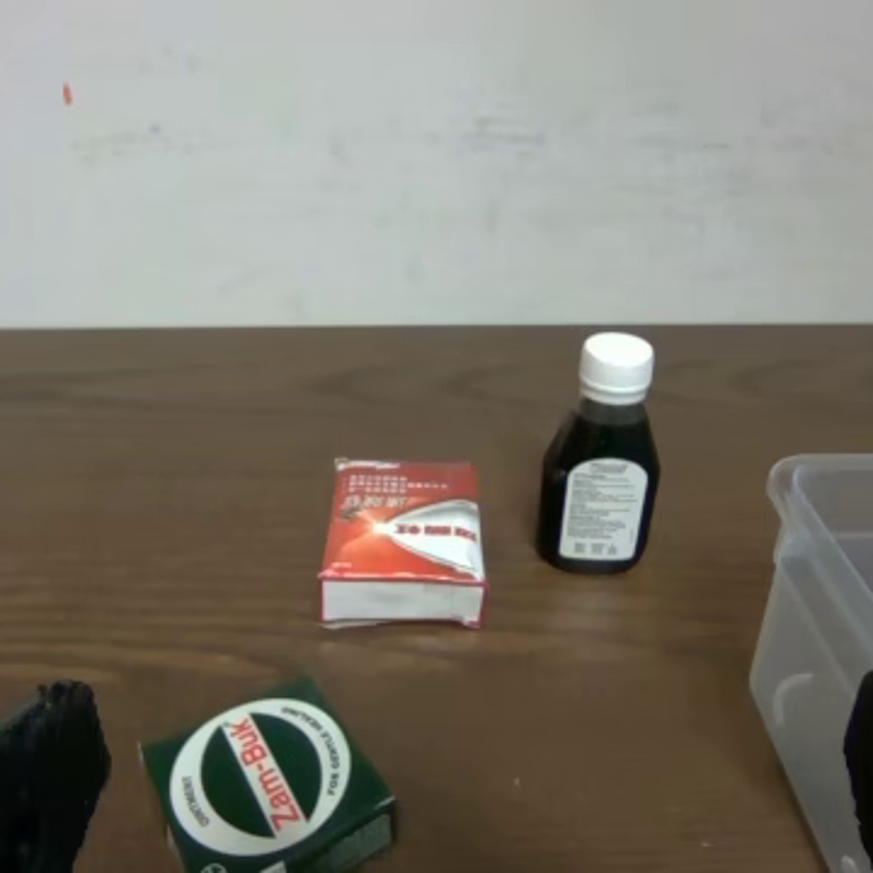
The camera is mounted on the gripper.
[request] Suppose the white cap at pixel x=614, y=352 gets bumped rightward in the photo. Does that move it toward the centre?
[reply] No.
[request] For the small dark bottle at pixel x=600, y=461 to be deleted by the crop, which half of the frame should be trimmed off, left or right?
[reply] Right.
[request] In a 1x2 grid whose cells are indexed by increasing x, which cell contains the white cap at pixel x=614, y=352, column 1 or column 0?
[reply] Column 1.
